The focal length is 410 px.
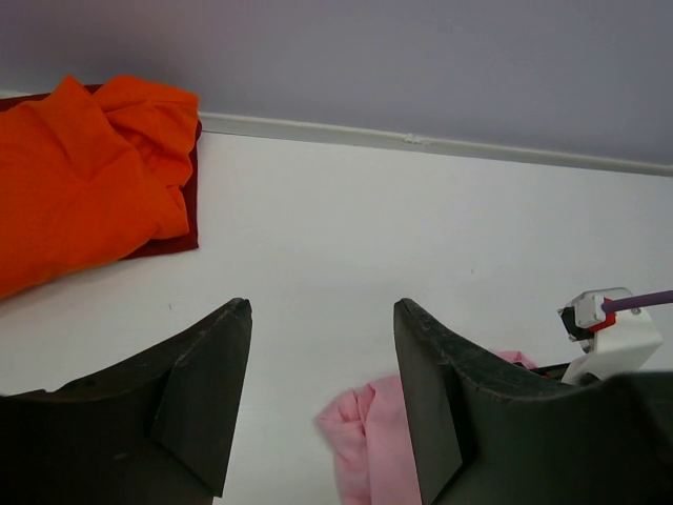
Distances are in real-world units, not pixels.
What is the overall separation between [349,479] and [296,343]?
0.142 m

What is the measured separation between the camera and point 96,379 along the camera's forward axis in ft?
0.252

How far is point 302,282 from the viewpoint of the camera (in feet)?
1.550

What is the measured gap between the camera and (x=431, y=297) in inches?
19.73

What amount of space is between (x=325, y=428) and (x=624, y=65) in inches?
22.97

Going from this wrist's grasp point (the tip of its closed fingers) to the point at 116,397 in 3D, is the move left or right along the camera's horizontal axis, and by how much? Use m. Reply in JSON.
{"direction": "left", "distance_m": 0.028}

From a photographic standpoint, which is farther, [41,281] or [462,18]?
[462,18]

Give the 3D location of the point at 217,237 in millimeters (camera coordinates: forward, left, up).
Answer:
(474, 141, 24)

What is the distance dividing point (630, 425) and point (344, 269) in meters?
0.458

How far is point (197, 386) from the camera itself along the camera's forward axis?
0.306 feet

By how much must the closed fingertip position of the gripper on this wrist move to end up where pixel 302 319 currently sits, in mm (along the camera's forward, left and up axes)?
(304, 35, -51)

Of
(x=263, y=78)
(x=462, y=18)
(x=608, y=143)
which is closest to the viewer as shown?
(x=462, y=18)

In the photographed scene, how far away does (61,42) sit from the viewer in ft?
1.486

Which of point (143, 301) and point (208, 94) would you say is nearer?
point (143, 301)

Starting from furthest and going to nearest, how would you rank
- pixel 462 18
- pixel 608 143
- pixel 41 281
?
pixel 608 143, pixel 462 18, pixel 41 281

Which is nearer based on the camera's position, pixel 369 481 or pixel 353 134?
pixel 369 481

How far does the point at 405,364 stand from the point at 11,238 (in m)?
0.402

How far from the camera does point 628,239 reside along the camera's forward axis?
2.040ft

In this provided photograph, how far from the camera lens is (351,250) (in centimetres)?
50.5

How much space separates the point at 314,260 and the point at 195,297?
5.52 inches

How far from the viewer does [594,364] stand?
27.7cm

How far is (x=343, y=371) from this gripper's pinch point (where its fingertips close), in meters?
0.306

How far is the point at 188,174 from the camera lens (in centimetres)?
46.7

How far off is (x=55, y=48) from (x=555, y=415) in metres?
0.597

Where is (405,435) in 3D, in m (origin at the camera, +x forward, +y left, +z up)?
(0.422, -0.068, -0.182)

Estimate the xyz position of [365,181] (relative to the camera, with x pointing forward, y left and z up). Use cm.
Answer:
(55.7, -3.5, 10.4)

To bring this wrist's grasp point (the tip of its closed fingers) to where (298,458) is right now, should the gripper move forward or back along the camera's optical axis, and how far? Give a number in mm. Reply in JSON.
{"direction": "forward", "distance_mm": 241}
